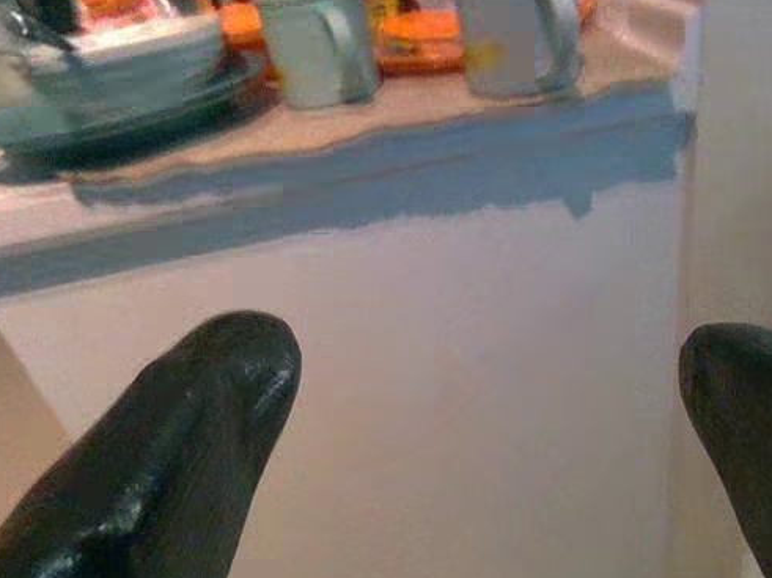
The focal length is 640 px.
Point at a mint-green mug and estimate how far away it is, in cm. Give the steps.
Position in the image: (316, 27)
Edge pixels: (271, 56), (369, 35)
Apparent span = sqrt((369 - 271)^2 + (56 - 35)^2) = 100 px
Physical span: about 7.1 cm
Depth = focal length * physical span / apparent span = 640 * 7.1 / 100 = 45.4 cm
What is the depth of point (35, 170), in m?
0.417
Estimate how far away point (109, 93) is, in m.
0.427
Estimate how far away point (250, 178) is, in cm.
40.8
